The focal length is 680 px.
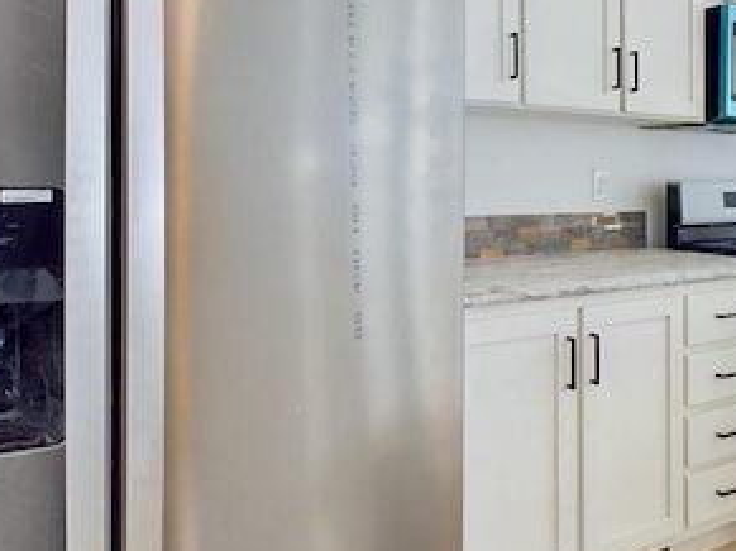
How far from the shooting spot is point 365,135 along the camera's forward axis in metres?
1.14

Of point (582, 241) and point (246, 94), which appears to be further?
point (582, 241)

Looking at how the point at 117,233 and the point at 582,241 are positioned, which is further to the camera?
the point at 582,241

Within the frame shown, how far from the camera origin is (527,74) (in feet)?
6.45

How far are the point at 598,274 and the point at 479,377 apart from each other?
50 cm

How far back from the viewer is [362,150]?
3.75ft

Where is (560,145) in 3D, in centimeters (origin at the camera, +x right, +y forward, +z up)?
(74, 246, 50)

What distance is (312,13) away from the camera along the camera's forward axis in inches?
42.5

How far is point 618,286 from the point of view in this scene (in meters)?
1.88

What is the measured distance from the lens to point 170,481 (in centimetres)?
109

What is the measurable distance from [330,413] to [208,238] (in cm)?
35

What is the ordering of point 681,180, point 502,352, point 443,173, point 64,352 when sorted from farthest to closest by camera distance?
1. point 681,180
2. point 502,352
3. point 443,173
4. point 64,352

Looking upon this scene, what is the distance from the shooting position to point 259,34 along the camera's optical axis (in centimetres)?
105

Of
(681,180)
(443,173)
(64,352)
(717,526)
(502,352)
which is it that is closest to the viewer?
(64,352)

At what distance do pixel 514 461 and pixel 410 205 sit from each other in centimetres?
95

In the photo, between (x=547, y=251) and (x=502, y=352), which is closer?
(x=502, y=352)

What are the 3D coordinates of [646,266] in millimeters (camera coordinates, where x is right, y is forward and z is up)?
(900, 2088, 29)

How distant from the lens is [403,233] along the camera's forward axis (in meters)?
1.19

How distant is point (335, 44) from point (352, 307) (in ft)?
1.42

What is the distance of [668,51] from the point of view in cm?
217

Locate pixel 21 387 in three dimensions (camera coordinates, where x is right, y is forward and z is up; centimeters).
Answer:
(-44, 104, -14)

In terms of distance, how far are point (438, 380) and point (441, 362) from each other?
0.10 feet

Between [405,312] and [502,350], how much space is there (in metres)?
0.64
